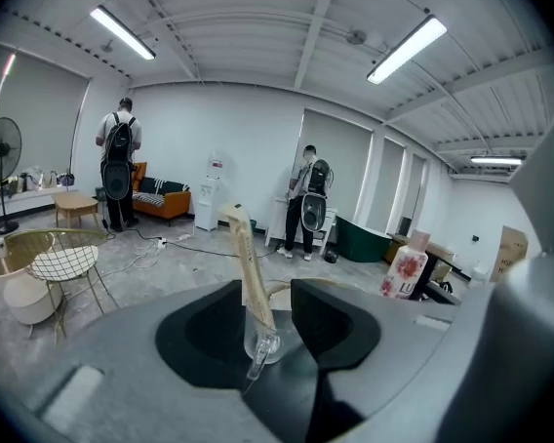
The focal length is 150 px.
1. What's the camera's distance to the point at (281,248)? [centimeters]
The point at (281,248) sits about 224.8 cm away.
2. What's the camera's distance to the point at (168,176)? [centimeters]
The point at (168,176) sits about 242.4 cm away.
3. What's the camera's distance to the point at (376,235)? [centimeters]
The point at (376,235) sits about 234.5 cm away.
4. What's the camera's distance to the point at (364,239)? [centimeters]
The point at (364,239) sits about 233.9 cm away.
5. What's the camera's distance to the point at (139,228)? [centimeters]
The point at (139,228) sits about 168.7 cm away.
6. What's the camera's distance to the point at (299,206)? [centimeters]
The point at (299,206) sits about 209.4 cm away.
